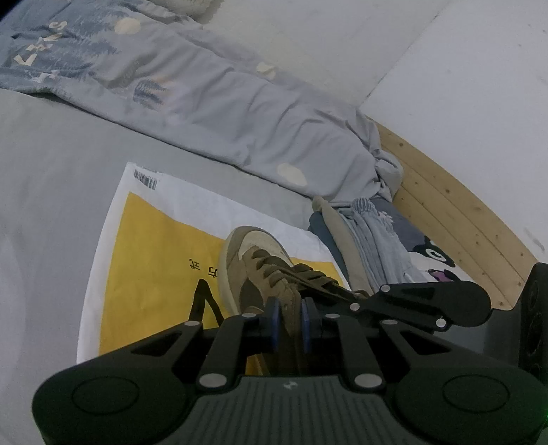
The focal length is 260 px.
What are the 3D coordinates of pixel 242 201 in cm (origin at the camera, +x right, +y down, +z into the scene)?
(-5.6, -3.8, 47.0)

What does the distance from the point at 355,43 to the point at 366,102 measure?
0.387 meters

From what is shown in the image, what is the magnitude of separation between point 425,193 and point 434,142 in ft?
0.920

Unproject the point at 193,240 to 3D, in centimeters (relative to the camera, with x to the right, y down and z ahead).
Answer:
(-9.0, 2.0, 28.5)

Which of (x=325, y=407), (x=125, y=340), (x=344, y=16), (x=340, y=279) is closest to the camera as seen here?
(x=325, y=407)

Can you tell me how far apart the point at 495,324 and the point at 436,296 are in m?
0.052

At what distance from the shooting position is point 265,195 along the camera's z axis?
0.559m

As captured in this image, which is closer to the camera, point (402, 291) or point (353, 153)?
point (402, 291)

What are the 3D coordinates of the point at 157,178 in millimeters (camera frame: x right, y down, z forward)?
(-146, -57, 306)

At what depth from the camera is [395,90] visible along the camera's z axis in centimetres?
127.7

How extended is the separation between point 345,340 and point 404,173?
119.4 cm

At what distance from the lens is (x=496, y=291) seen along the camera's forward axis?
0.674m

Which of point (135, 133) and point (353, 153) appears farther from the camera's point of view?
point (353, 153)

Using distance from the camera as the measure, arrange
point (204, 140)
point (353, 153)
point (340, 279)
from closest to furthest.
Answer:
1. point (340, 279)
2. point (204, 140)
3. point (353, 153)

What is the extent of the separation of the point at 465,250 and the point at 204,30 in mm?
1331

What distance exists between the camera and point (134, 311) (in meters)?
0.167

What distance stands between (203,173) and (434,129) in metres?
1.134

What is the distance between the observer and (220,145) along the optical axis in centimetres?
59.1

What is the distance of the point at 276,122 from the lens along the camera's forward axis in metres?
0.784

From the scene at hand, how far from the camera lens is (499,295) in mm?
661

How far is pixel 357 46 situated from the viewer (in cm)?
118.0

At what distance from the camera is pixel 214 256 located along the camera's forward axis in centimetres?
29.5

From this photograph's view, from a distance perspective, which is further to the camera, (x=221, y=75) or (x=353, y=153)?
(x=353, y=153)
